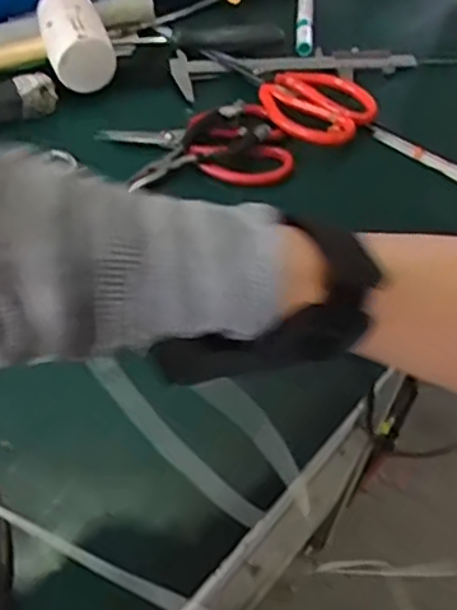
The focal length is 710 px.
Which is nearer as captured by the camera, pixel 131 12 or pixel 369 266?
pixel 369 266

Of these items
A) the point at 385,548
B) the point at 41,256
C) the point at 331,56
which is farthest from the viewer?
the point at 385,548

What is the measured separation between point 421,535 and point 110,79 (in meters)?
0.85

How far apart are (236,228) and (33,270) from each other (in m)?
0.07

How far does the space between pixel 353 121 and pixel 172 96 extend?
159 millimetres

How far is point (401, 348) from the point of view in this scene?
0.943ft

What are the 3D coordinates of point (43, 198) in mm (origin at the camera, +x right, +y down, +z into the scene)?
(-57, -33, 215)

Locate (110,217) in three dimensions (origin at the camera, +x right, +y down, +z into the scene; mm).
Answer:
(-37, -27, 219)

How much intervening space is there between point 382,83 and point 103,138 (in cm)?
28.0

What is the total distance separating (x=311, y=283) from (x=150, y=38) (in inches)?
19.97

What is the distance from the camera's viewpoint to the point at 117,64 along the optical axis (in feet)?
2.03

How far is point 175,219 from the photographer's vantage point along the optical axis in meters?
0.23

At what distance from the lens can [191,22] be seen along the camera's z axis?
737 mm

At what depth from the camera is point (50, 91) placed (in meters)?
0.59

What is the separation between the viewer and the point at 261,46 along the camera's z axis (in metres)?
0.67

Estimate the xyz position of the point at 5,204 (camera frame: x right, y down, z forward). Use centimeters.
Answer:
(-6.7, -3.0, 20.9)

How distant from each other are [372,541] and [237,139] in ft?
2.50

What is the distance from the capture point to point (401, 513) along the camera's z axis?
113.2 cm

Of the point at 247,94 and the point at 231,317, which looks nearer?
the point at 231,317

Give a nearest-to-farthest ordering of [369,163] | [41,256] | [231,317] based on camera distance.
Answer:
[41,256]
[231,317]
[369,163]

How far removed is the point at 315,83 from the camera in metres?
0.64

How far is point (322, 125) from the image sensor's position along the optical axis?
606mm

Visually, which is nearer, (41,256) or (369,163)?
(41,256)
